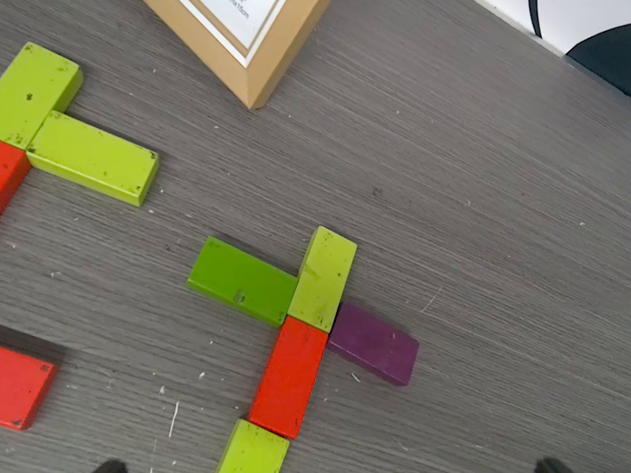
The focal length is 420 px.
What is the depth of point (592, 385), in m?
0.330
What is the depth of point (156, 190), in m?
0.256
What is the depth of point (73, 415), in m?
0.209
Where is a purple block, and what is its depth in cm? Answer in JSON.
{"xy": [366, 340], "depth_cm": 26.1}
